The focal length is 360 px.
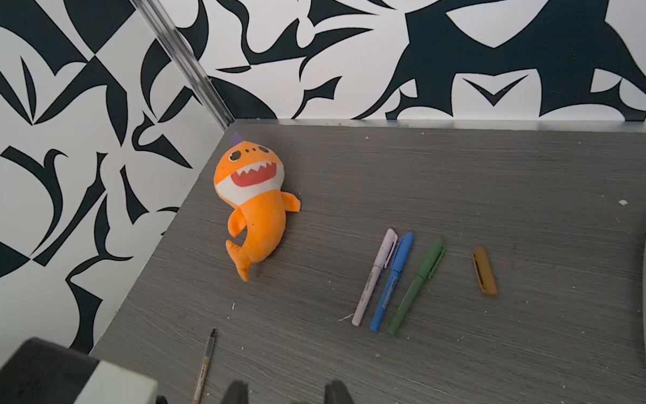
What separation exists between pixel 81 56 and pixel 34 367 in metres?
0.67

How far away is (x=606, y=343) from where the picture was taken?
39.8 centimetres

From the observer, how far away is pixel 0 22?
0.49m

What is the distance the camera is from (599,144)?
518mm

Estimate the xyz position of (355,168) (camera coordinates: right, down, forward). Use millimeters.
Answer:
(52, -55, 641)

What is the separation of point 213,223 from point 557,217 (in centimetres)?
54.7

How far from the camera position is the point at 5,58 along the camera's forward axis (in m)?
0.50

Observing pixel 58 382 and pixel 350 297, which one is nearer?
pixel 58 382

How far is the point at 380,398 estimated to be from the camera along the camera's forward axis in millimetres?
433

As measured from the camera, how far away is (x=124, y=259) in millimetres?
722

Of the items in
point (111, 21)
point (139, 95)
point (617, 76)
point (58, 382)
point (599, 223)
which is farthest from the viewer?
point (139, 95)

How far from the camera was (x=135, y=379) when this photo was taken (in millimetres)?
114

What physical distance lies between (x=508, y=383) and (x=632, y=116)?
0.39 m

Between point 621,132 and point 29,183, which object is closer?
point 621,132

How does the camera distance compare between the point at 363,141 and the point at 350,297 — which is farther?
the point at 363,141

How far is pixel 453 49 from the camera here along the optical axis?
0.56 m

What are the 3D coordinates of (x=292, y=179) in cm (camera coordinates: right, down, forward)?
(-6.2, -4.1, 68.1)

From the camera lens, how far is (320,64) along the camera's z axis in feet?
2.19

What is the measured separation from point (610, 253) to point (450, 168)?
0.21m

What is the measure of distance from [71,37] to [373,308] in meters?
0.65

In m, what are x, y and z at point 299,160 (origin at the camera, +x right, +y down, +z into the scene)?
(-0.050, -0.076, 0.701)

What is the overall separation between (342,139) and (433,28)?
23.4cm

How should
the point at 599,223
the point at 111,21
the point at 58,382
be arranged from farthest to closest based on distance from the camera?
1. the point at 111,21
2. the point at 599,223
3. the point at 58,382
